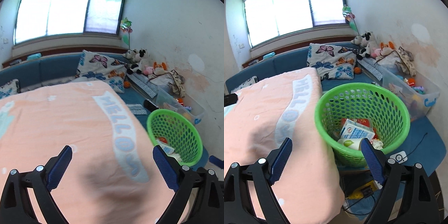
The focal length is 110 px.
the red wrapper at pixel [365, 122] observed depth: 392 mm
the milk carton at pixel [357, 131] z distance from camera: 339 mm
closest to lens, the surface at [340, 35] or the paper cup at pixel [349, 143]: the paper cup at pixel [349, 143]
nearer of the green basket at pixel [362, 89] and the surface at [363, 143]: the surface at [363, 143]
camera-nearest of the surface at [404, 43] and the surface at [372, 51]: the surface at [404, 43]
